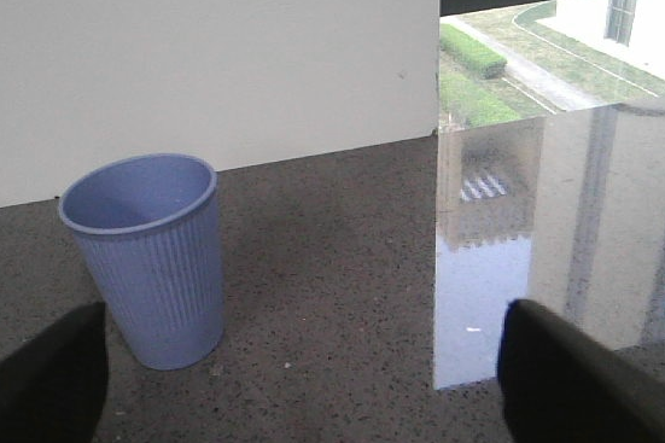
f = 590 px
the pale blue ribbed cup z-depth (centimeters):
35.1
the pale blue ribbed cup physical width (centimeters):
6.8
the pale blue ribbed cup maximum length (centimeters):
11.9
